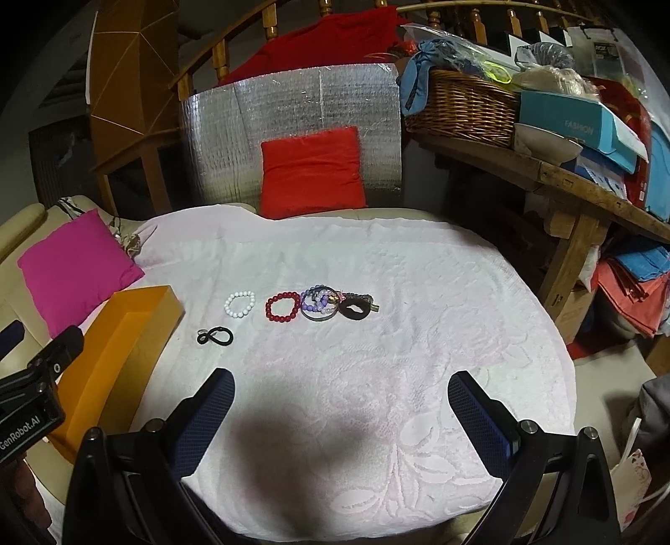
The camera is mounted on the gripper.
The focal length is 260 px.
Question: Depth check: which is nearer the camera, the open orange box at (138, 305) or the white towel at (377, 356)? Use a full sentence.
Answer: Looking at the open orange box at (138, 305) and the white towel at (377, 356), what sits nearer the lens is the white towel.

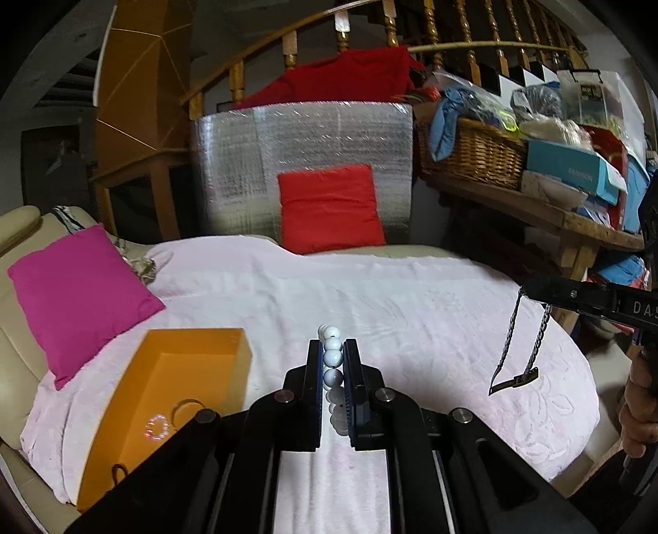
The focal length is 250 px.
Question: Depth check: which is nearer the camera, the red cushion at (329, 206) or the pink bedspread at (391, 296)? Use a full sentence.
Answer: Looking at the red cushion at (329, 206) and the pink bedspread at (391, 296), what sits nearer the lens is the pink bedspread.

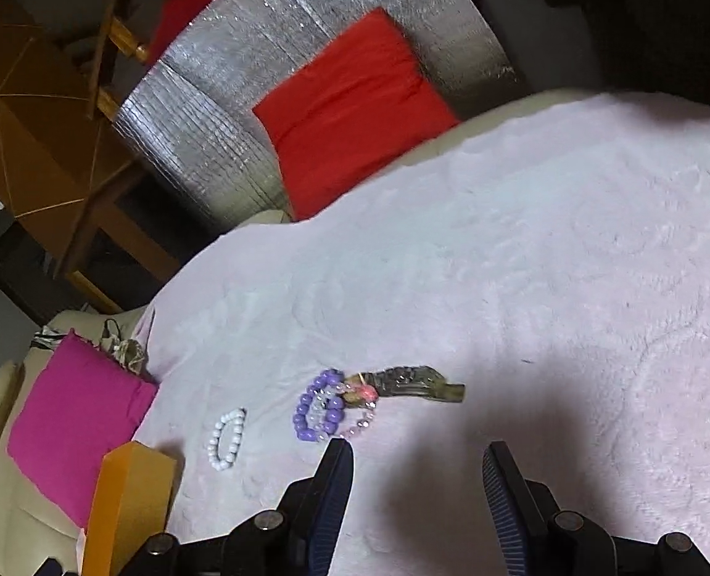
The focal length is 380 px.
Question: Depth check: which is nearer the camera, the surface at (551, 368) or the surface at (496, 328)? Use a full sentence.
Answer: Looking at the surface at (551, 368) and the surface at (496, 328), what sits nearer the lens is the surface at (551, 368).

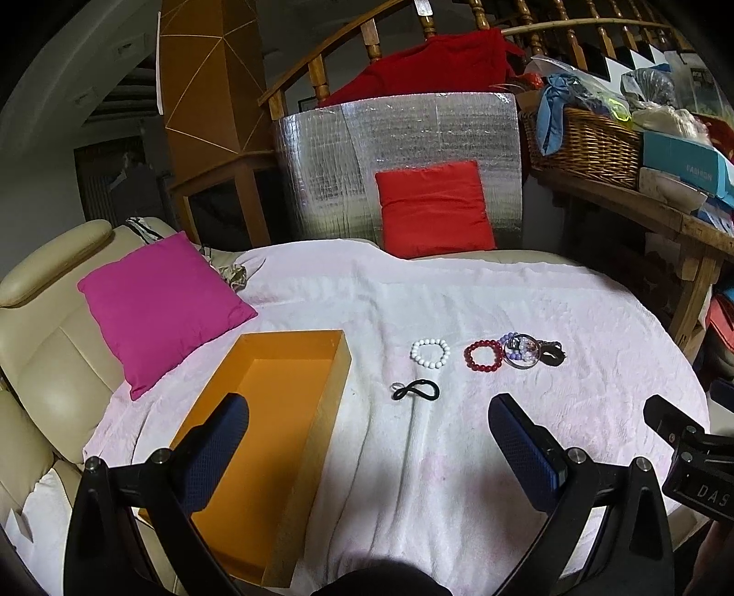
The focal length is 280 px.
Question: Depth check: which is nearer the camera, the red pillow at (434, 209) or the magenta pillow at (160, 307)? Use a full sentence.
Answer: Looking at the red pillow at (434, 209) and the magenta pillow at (160, 307), what sits nearer the lens is the magenta pillow.

